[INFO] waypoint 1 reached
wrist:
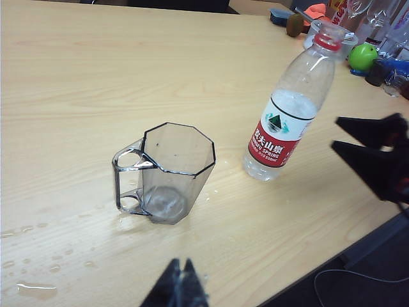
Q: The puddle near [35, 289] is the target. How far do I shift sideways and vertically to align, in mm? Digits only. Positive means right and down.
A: (-155, 163)
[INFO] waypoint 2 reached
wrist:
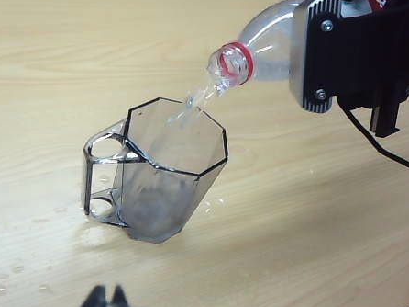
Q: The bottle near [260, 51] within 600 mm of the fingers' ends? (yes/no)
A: Yes
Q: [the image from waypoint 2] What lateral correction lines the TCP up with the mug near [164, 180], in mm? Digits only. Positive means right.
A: 18
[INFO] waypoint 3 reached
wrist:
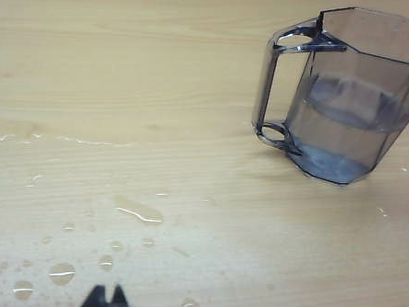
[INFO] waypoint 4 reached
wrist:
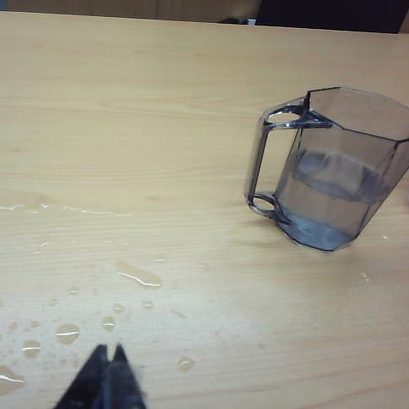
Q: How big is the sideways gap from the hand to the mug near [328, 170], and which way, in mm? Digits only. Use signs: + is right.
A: 128
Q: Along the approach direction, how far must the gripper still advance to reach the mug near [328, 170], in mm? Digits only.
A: 175
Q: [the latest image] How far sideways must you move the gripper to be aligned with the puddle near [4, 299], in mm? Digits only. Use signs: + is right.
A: -82
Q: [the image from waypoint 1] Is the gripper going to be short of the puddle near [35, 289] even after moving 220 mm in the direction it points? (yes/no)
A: No
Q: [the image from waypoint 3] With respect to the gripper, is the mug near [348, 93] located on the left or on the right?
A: right
